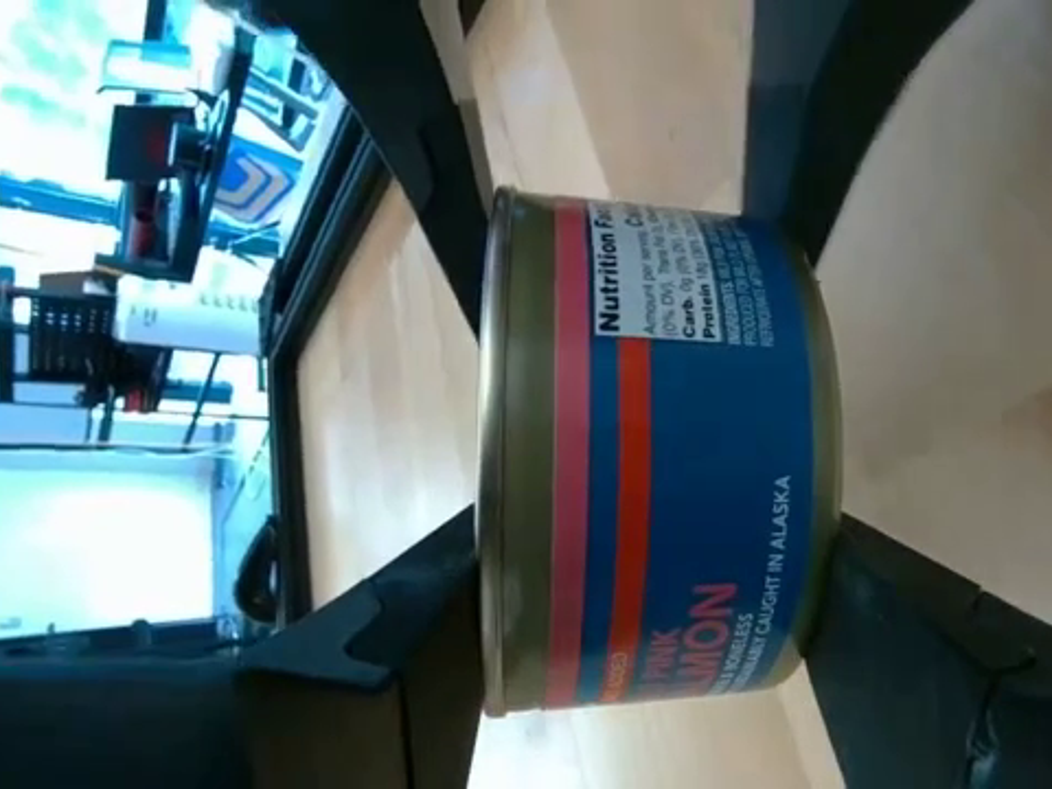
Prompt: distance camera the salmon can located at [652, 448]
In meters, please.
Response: 0.079 meters

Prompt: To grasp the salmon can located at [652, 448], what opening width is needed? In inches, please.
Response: 1.7 inches

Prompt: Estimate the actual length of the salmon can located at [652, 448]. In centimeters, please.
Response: 6.5 centimeters

